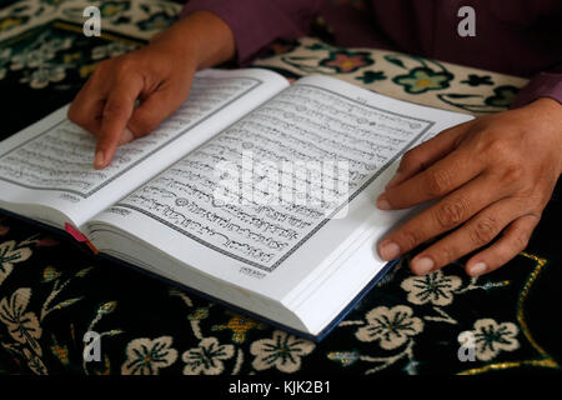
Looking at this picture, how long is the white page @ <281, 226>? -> Roughly 25.0 centimetres.
